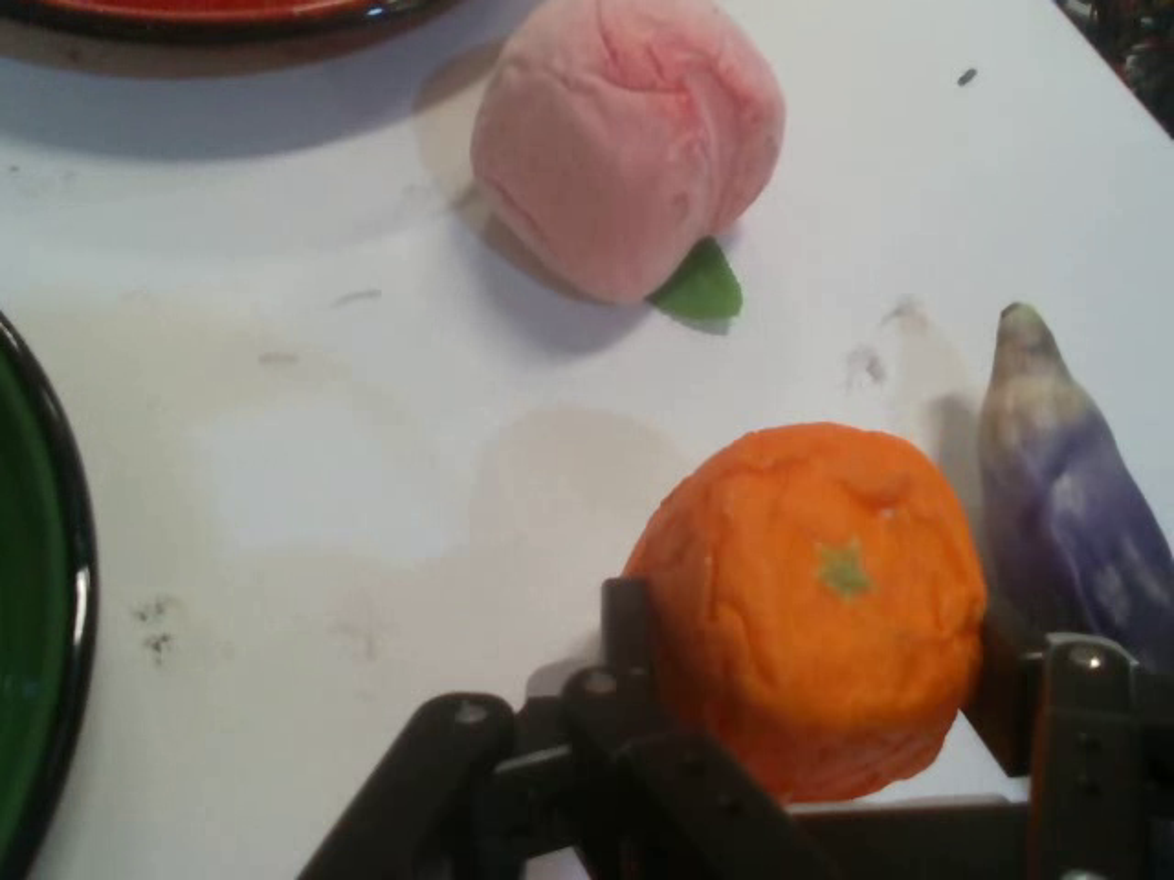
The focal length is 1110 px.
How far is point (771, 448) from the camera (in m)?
0.168
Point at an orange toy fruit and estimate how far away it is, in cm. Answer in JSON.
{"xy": [809, 567], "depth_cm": 15.3}
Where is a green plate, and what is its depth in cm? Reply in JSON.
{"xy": [46, 527], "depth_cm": 20.8}
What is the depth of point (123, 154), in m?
0.280
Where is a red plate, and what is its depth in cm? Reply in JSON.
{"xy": [186, 28], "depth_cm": 26.6}
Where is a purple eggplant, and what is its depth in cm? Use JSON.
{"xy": [1083, 560], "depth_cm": 24.7}
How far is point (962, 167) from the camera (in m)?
0.318
